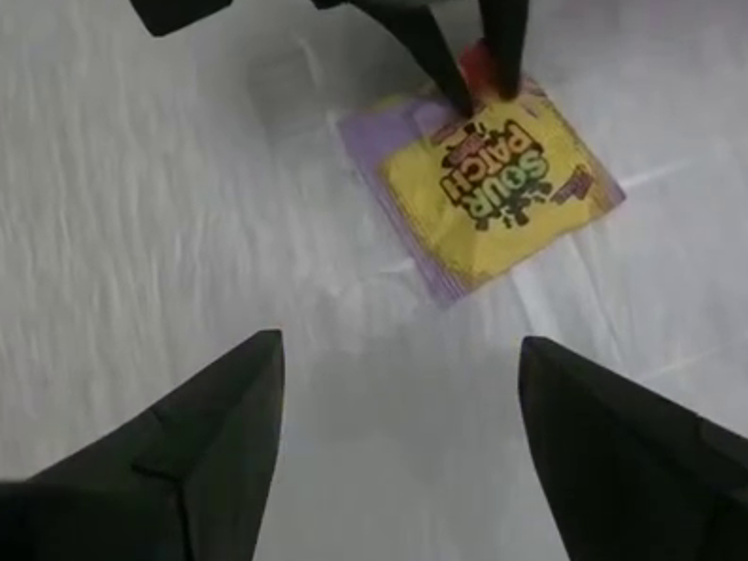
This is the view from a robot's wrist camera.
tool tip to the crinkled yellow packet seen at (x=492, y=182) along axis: 12.4 cm.
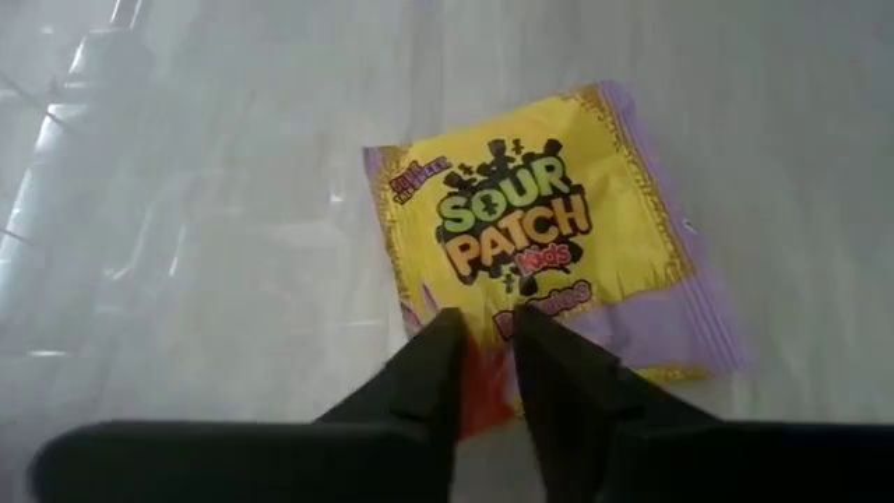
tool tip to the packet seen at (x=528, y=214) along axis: 1.2 cm.
